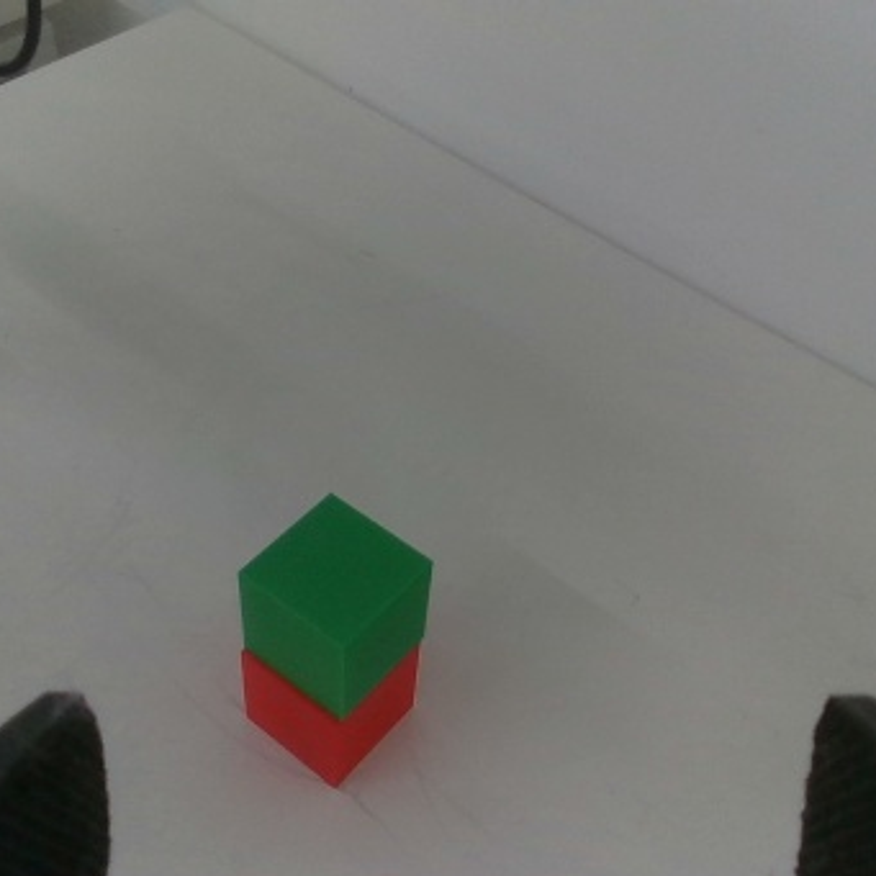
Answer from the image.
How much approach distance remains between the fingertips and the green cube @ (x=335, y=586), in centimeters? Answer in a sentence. Along the gripper's pointing direction, the green cube @ (x=335, y=586) lies ahead of the fingertips by 27.1 cm.
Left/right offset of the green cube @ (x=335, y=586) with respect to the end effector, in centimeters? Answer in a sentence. To be in line with the green cube @ (x=335, y=586), the fingertips should slide 3.1 cm left.
